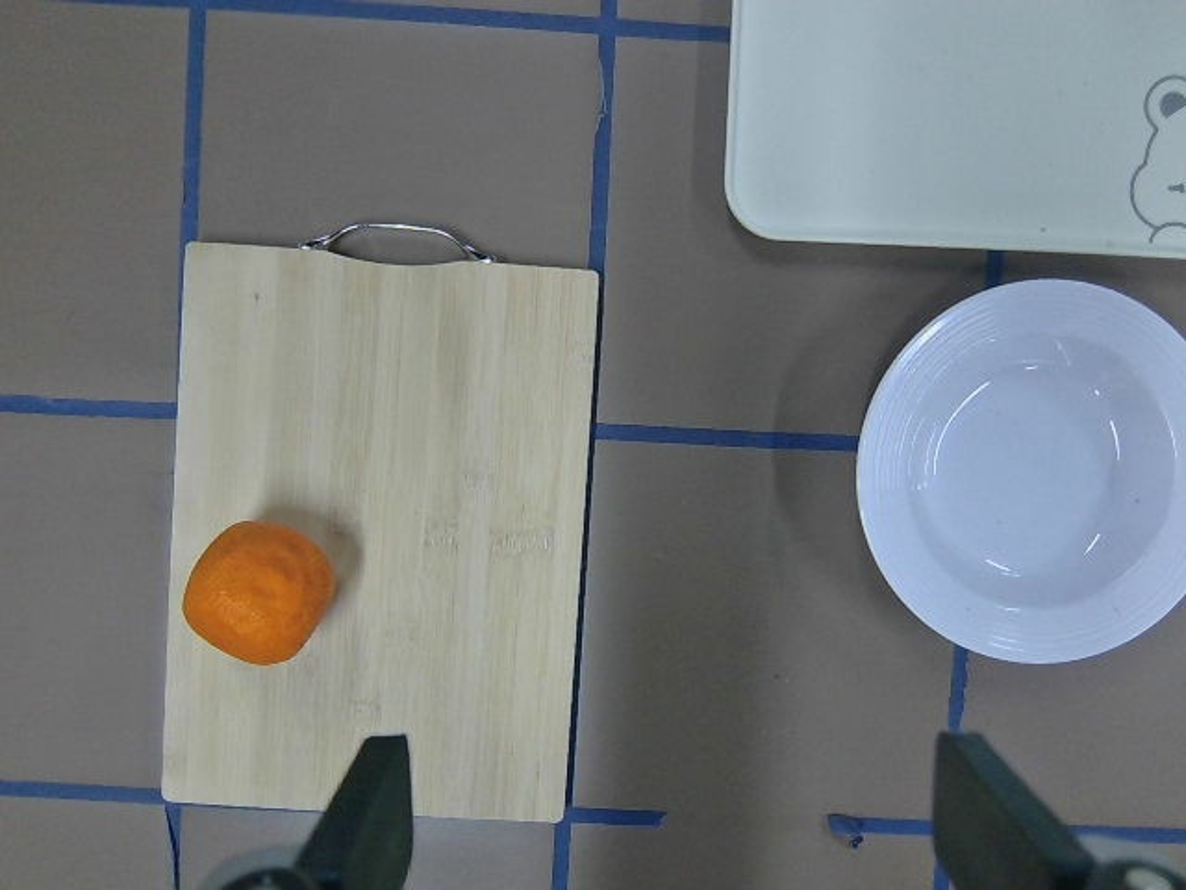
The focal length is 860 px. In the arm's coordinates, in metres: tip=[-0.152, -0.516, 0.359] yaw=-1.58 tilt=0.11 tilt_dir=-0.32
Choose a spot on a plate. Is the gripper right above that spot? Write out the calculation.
Plate: pixel (1020, 462)
Spot straight below the gripper: (603, 540)
Offset right in the picture ≈ 0.255 m
Offset up in the picture ≈ 0.041 m
Picture right, in the arm's axes = (cos(yaw), sin(yaw)) = (cos(-1.58), sin(-1.58)) = (-0.009, -1.000)
Picture up, in the arm's axes = (-sin(yaw), cos(yaw)) = (1.000, -0.009)
Move = offset right · picture right + offset up · picture up = 0.255 · (-0.009, -1.000) + 0.041 · (1.000, -0.009) = (0.039, -0.255) m
Goal = tip + move = (-0.152, -0.516) + (0.039, -0.255) = (-0.113, -0.771) m
Distance to move = √(0.039² + (-0.255)²) = 0.258 m
Lined up (within 0.02 m)? 0.258 ≥ 0.02, so no
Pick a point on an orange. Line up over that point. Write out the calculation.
Orange: pixel (256, 601)
Spot straight below the gripper: (603, 540)
Offset right in the picture ≈ -0.182 m
Offset up in the picture ≈ -0.018 m
Picture right, in the arm's axes = (cos(yaw), sin(yaw)) = (cos(-1.58), sin(-1.58)) = (-0.009, -1.000)
Picture up, in the arm's axes = (-sin(yaw), cos(yaw)) = (1.000, -0.009)
Move = offset right · picture right + offset up · picture up = -0.182 · (-0.009, -1.000) + (-0.018) · (1.000, -0.009) = (-0.016, 0.182) m
Goal = tip + move = (-0.152, -0.516) + (-0.016, 0.182) = (-0.168, -0.334) m
Distance to move = √((-0.016)² + 0.182²) = 0.183 m
Already lined up (within 0.02 m)? 0.183 ≥ 0.02, so no
